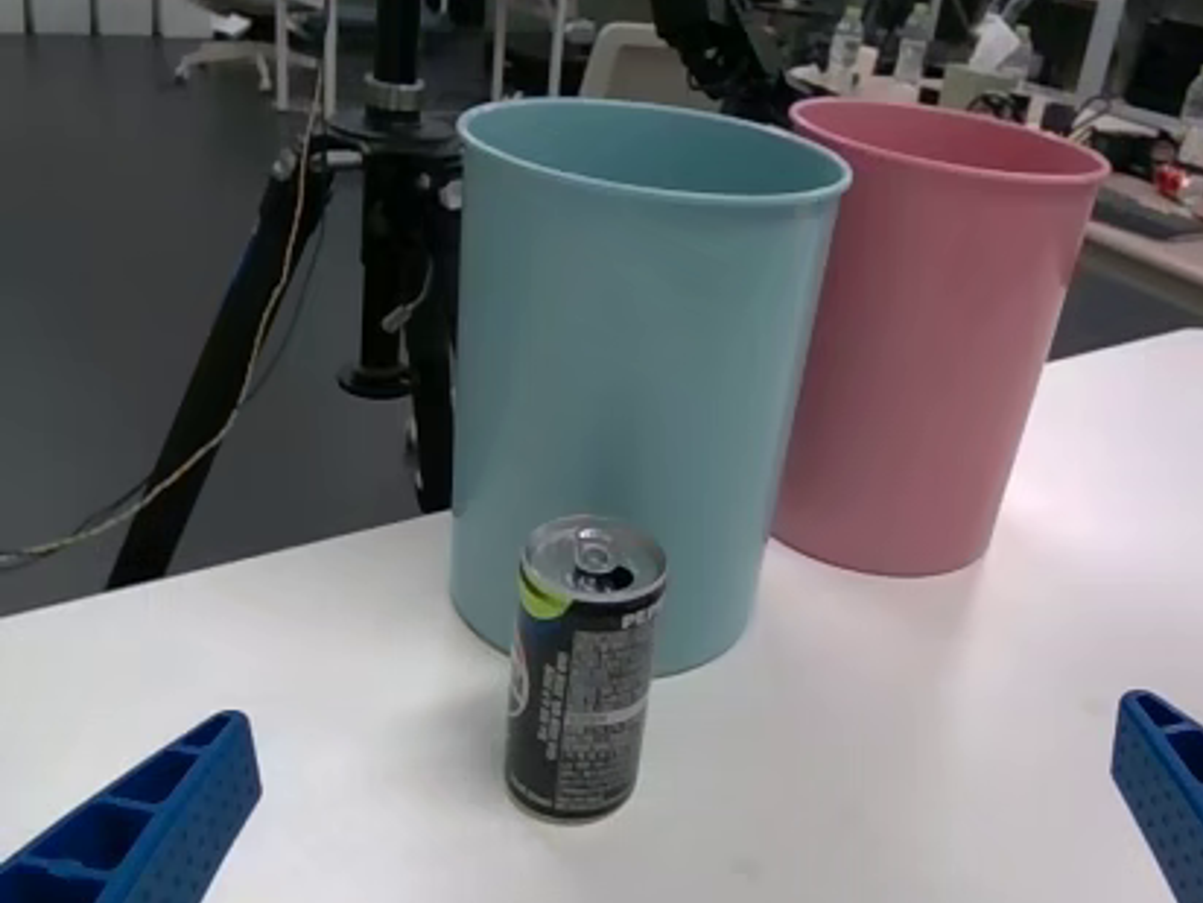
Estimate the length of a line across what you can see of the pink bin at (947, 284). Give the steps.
Physical span ~ 26.6 cm
Edge pixels: (906, 573), (954, 111)
Apparent span = sqrt((954 - 906)**2 + (573 - 111)**2) = 464 px
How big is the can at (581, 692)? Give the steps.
Physical span ~ 11.1 cm
Edge pixels: (570, 818), (597, 518)
Apparent span = sqrt((597 - 570)**2 + (818 - 518)**2) = 301 px
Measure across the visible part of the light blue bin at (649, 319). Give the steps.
Physical span ~ 14.1 cm
Edge pixels: (458, 362), (792, 405)
Apparent span = sqrt((792 - 458)**2 + (405 - 362)**2) = 337 px
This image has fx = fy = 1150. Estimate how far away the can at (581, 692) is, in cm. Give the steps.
Distance = focal length * physical span / apparent span = 1150 * 11.1 / 301 = 42.4 cm
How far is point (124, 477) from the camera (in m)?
2.222
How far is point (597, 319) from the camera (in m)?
0.428
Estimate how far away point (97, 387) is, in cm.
253.7
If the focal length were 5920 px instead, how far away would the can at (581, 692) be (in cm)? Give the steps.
Distance = focal length * physical span / apparent span = 5920 * 11.1 / 301 = 218.3 cm
